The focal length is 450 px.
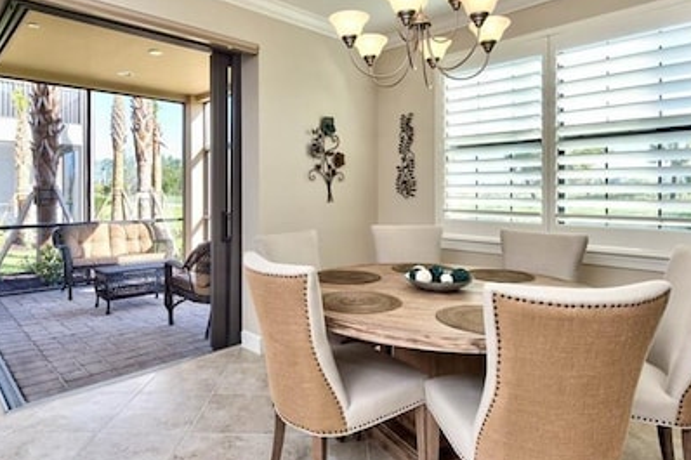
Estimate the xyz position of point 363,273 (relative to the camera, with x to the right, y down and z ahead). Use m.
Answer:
(0.10, 0.24, 2.67)

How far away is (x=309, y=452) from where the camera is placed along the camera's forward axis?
89.4 inches

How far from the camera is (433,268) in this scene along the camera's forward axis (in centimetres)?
248

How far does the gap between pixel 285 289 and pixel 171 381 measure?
1.82 meters

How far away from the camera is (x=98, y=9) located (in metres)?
2.41

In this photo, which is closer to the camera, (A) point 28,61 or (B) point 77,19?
(B) point 77,19

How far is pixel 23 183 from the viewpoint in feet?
16.5

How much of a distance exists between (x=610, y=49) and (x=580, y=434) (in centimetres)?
260

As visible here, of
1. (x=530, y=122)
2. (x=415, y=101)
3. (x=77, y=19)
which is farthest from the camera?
(x=415, y=101)

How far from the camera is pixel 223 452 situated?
88.1 inches

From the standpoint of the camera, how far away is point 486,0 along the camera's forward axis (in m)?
1.85

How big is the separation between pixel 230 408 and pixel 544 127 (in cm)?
280

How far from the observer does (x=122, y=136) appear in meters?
4.82

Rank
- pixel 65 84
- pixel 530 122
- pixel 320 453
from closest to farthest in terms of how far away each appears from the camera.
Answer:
pixel 320 453
pixel 530 122
pixel 65 84

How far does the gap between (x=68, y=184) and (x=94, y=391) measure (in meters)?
3.37

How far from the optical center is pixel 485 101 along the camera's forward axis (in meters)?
3.57

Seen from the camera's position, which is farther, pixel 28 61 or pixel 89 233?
pixel 89 233

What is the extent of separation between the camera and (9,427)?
7.76ft

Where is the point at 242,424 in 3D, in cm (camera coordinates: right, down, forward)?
(-56, 102, 250)

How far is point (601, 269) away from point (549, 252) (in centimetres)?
50

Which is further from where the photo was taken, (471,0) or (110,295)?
(110,295)

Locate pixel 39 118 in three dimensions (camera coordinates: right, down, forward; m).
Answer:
(-3.60, -1.31, 5.03)

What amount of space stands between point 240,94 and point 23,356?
2.59 metres
